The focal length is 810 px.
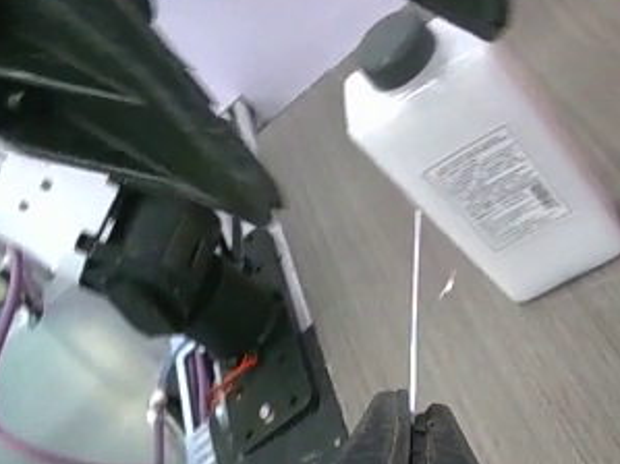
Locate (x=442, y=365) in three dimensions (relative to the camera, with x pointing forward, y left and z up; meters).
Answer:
(0.473, -0.079, -0.079)

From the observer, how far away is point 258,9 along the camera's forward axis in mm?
787

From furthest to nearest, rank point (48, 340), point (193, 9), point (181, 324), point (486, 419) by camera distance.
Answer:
point (48, 340) > point (193, 9) > point (181, 324) > point (486, 419)

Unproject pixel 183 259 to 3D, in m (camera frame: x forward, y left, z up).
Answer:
(0.519, 0.077, -0.018)

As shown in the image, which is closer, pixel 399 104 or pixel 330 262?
pixel 399 104

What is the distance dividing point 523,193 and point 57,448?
0.50 meters

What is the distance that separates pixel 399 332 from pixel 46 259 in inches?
8.54

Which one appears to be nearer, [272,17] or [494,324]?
[494,324]

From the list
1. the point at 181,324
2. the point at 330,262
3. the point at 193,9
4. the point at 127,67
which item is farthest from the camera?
the point at 193,9

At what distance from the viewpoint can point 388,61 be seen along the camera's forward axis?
0.35m

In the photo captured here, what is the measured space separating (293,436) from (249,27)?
0.42 m

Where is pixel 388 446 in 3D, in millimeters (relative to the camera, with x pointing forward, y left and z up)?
(111, -11, -30)

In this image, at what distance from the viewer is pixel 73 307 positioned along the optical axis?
33.01 inches

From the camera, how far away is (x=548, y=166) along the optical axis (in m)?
0.38

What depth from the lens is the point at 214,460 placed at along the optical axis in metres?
0.56

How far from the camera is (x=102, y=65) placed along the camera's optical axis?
187mm

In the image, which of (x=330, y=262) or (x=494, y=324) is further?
(x=330, y=262)

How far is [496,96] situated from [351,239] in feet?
0.85

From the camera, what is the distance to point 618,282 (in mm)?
420

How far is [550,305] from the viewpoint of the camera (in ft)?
1.45

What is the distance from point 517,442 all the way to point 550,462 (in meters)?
0.02

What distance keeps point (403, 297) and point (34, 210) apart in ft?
0.74

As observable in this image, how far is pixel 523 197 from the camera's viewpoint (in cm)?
39.3
